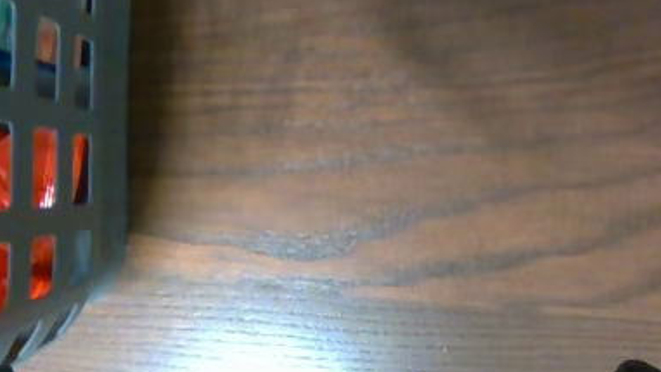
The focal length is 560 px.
Not the pixel distance, the real one: how far is pixel (x=535, y=343) from pixel (x=440, y=61)?

~117 millimetres

Measure pixel (x=471, y=82) to pixel (x=566, y=341), straight line.

~107 millimetres

At what distance from the camera does pixel (x=440, y=61) appear?

~227 millimetres

How far back from the lens is pixel (x=471, y=82)?

~225 millimetres

